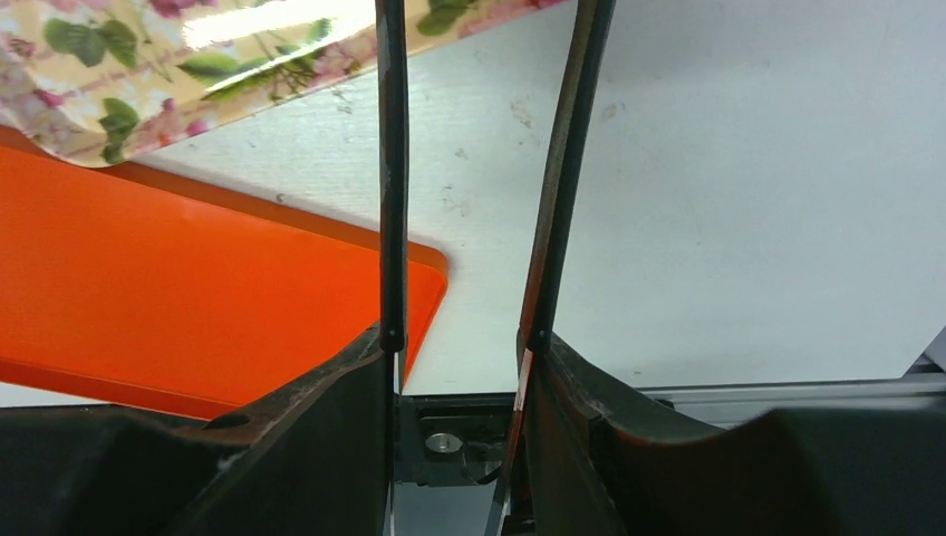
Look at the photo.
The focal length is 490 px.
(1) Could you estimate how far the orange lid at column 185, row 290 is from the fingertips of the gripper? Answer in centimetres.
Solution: 22.2
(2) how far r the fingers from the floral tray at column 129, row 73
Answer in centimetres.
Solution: 18.5
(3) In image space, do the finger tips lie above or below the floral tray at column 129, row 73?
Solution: below
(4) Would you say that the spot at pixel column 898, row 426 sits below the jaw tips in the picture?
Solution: yes
